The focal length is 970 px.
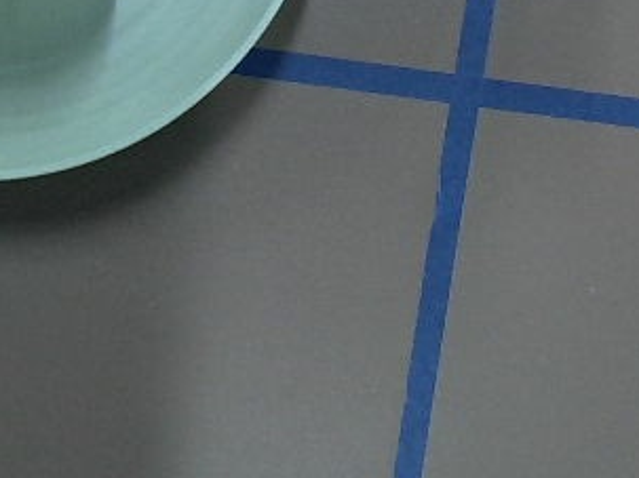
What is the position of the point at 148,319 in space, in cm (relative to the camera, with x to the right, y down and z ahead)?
(-6.1, 2.9, 34.3)

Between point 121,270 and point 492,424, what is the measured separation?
0.471ft

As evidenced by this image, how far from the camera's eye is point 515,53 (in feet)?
1.13

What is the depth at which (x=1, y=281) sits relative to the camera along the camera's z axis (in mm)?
340

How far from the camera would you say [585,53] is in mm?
346

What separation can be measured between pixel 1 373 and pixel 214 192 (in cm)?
10.0

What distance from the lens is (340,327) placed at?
346 millimetres

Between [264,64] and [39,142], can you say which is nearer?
[39,142]

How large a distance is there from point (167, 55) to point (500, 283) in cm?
14.0

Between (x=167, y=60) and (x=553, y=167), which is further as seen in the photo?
(x=553, y=167)

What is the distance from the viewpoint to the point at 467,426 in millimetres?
350

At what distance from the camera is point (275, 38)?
0.34 metres

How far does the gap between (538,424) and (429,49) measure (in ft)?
0.46

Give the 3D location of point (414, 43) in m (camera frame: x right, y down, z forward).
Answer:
(0.033, -0.068, 0.343)

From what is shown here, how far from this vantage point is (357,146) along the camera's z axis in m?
0.34

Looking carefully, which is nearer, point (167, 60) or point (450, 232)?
point (167, 60)

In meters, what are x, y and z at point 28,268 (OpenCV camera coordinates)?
(-0.103, 0.010, 0.340)

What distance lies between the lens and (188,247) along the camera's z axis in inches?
13.48

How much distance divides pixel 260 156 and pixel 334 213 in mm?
33

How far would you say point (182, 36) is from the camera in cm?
32.7

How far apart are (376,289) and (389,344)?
0.066 ft
